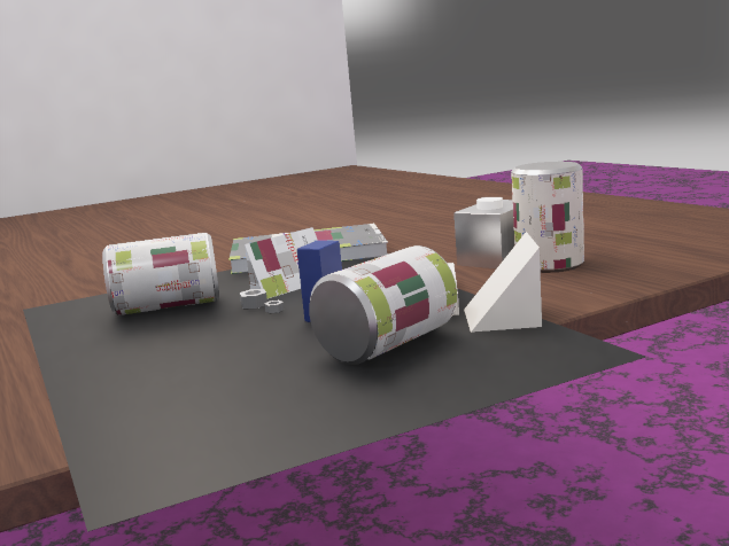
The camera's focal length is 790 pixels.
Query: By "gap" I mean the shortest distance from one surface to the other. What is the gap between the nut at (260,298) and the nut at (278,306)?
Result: 0.6 in
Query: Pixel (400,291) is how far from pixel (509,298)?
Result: 4.2 in
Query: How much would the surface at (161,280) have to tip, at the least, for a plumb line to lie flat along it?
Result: 2 degrees
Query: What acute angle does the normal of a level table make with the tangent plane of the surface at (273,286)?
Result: 23 degrees
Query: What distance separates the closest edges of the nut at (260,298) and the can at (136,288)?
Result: 0.9 in
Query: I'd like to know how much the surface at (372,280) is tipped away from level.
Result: 34 degrees
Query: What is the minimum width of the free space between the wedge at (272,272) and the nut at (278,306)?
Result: 1.5 in
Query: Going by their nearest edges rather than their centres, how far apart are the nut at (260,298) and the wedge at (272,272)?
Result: 0.3 in
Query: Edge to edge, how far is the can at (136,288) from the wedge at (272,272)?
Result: 1.3 in
